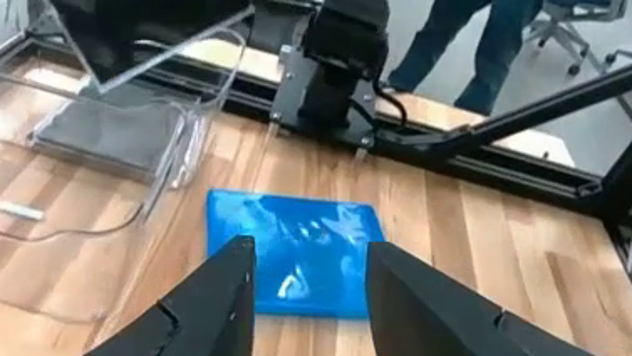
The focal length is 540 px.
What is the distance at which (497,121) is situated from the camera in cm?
67.5

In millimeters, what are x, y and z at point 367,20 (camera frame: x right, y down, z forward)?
(54, -166, 578)

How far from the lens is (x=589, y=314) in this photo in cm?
56.2

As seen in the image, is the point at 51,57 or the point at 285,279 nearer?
the point at 285,279

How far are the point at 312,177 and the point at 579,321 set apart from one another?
0.998ft

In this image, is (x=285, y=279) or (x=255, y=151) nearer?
(x=285, y=279)

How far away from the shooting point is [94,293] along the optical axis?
1.381ft

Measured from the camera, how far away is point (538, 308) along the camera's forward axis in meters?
0.550

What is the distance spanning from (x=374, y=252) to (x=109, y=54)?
39.8 cm

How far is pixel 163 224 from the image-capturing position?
19.66 inches

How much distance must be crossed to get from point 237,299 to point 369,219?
50.1 centimetres

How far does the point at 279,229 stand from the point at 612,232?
434 mm

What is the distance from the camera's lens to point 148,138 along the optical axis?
0.557 metres

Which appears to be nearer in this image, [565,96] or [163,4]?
[163,4]

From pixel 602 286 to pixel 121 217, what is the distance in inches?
19.90

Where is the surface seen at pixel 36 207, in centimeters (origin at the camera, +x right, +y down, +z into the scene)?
(-25.3, 2.7, 46.9)

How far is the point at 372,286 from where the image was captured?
0.104 meters

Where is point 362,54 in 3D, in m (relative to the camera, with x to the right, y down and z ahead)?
(0.050, -0.134, 0.596)

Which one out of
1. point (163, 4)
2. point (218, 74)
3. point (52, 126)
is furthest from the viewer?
point (218, 74)

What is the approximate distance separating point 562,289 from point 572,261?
58 mm

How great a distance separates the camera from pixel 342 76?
63.8cm

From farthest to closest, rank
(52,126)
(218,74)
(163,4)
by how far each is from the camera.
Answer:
(218,74)
(52,126)
(163,4)

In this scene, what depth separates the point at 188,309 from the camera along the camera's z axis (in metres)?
0.072
